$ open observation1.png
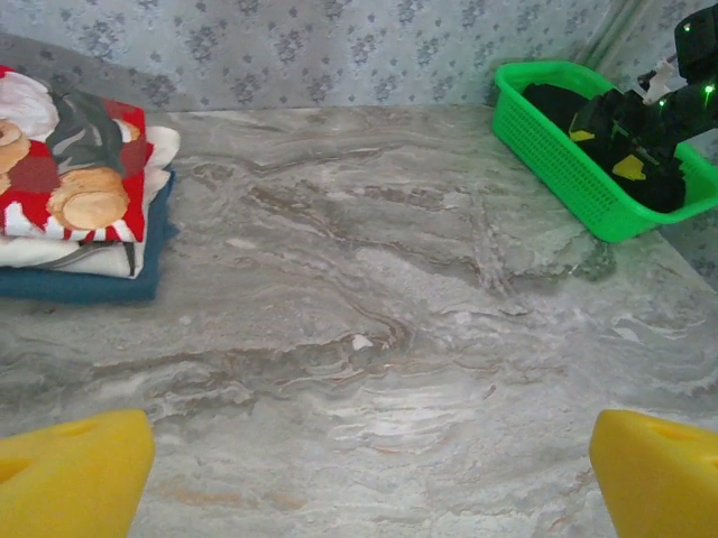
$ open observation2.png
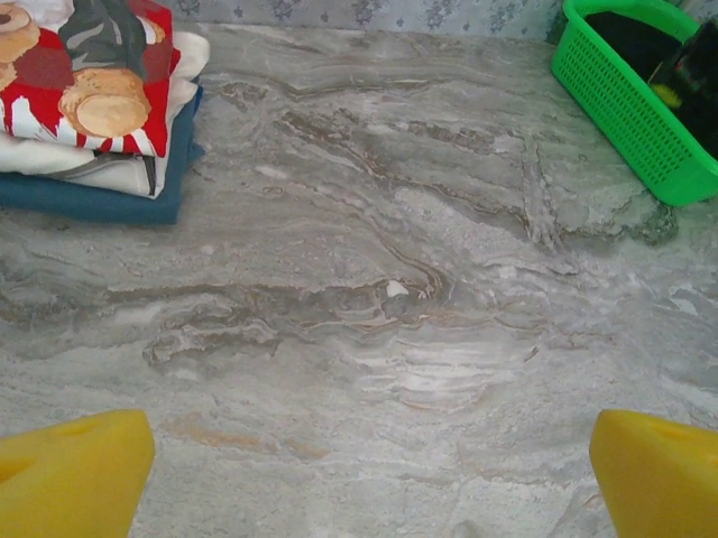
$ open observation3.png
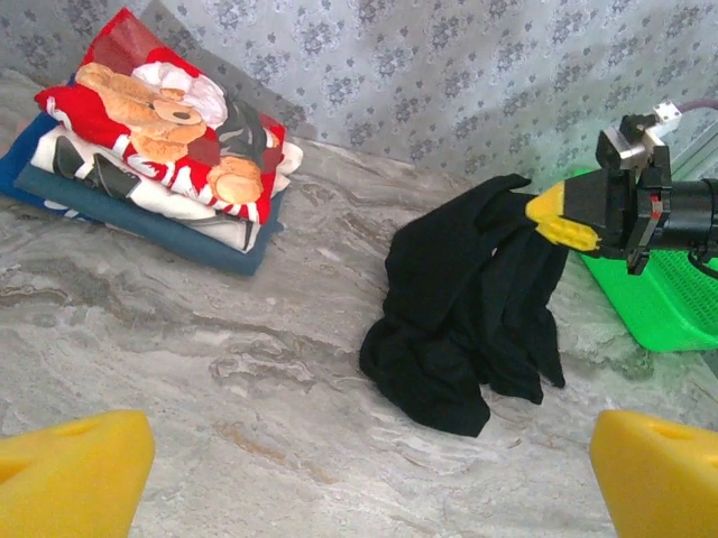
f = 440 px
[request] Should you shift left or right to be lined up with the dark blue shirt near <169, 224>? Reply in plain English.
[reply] Aligning the TCP with the dark blue shirt near <169, 224> requires a shift to the left.
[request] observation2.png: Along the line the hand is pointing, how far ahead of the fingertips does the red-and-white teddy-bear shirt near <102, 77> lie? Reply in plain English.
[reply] Moving straight along its axis, the tool tip reaches the level of the red-and-white teddy-bear shirt near <102, 77> after 11.7 in.
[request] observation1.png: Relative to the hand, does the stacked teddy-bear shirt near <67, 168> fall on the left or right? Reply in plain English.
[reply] In the photo, the stacked teddy-bear shirt near <67, 168> is found to the left of the gripper.
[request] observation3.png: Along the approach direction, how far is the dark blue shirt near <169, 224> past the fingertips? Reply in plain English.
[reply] The along-axis distance from the fingertips to the dark blue shirt near <169, 224> works out to 14.1 in.
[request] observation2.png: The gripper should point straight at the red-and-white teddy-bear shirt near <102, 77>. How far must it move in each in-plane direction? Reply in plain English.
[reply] In the wrist camera view, aligning the jaws with the red-and-white teddy-bear shirt near <102, 77> takes a move of 8.2 in left and 2.4 in up.
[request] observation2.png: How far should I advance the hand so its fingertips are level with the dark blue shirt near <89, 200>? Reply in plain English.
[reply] The approach-axis offset between the TCP and the dark blue shirt near <89, 200> is 10.6 in.
